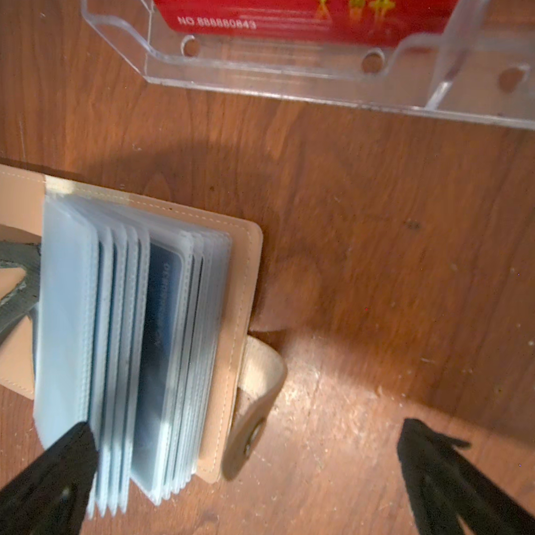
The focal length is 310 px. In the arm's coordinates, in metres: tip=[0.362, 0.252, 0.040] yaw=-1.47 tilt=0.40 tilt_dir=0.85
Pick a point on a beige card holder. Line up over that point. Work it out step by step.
Beige card holder: pixel (246, 260)
Spot straight below the gripper: (270, 393)
Gap right in the image: about -0.009 m
Gap up in the image: about 0.048 m
Image right, in the arm's axes = (cos(yaw), sin(yaw)) = (cos(-1.47), sin(-1.47)) = (0.101, -0.995)
Image up, in the arm's axes = (-sin(yaw), cos(yaw)) = (0.995, 0.101)
Move = gap right * image right + gap up * image up = -0.009 * (0.101, -0.995) + 0.048 * (0.995, 0.101) = (0.047, 0.014) m
Goal = tip + move = (0.362, 0.252) + (0.047, 0.014) = (0.409, 0.266) m
Length of the move = sqrt(0.047^2 + 0.014^2) = 0.049 m
Already lined up (within 0.02 m)? 0.049 >= 0.02, so no
